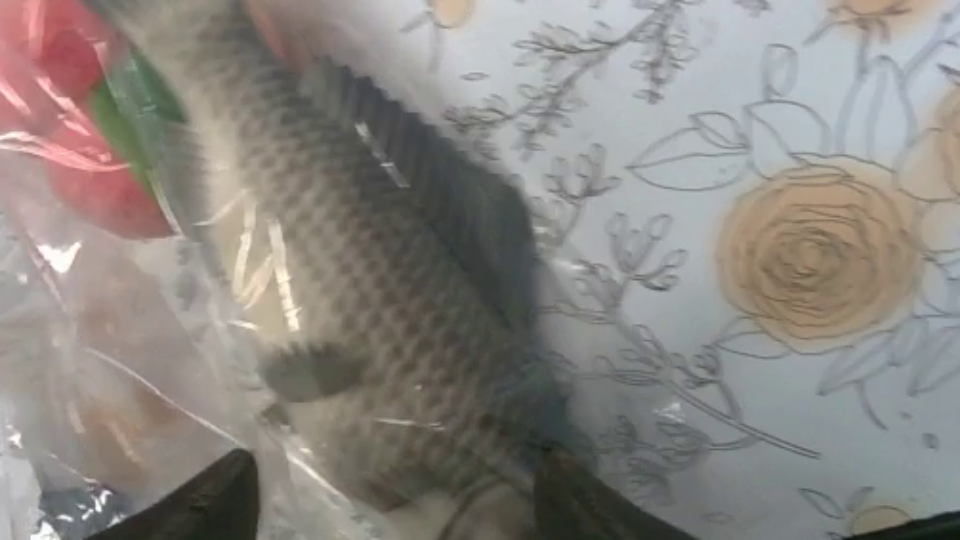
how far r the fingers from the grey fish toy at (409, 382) Close to 2.7 centimetres.
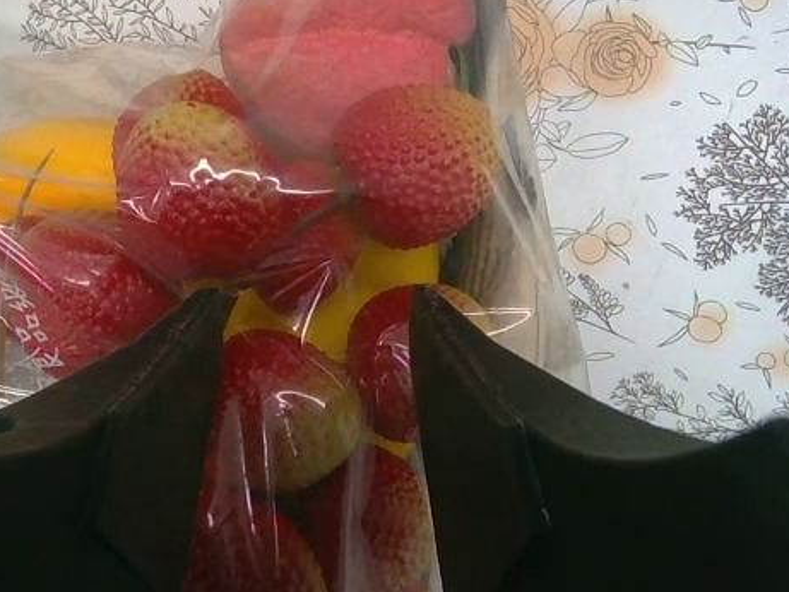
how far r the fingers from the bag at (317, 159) Close to 3.6 centimetres.
